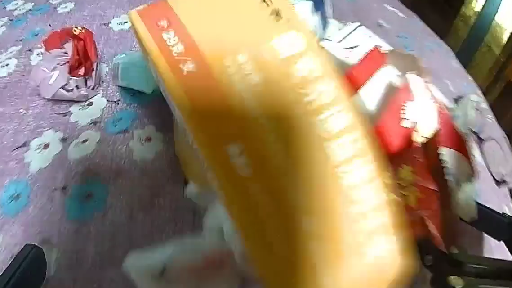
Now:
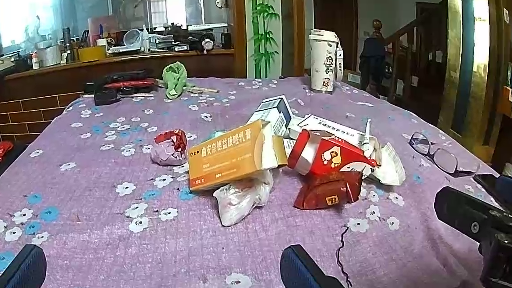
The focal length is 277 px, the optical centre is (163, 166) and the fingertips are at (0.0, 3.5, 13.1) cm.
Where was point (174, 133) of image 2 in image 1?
[73, 36]
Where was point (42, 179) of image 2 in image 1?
out of view
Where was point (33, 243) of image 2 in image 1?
out of view
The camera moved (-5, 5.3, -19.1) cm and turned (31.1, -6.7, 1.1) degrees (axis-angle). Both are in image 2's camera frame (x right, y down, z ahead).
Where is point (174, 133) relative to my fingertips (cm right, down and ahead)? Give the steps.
Same point in image 1: (73, 36)
Lens distortion: too large to triangulate
Depth: about 36.1 cm
Right of the camera = (x - centre x) * depth / focal length = (174 - 163) * 36.1 / 277 = 1.4 cm
Down from the camera = (y - centre y) * depth / focal length = (133 - 166) * 36.1 / 277 = -4.3 cm
From the fingertips = (right, down, depth) - fingertips = (1.4, -4.3, 36.1) - (0.0, 3.5, 13.1) = (1.4, -7.8, 23.0) cm
Between the fingers? no
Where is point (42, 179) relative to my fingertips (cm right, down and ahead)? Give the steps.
Same point in image 1: out of view, so can't triangulate
Depth: about 34.4 cm
Right of the camera: about -16.1 cm
Down from the camera: about 1.8 cm
From the fingertips = (right, down, depth) - fingertips = (-16.1, 1.8, 34.4) - (0.0, 3.5, 13.1) = (-16.1, -1.7, 21.3) cm
Between the fingers? no
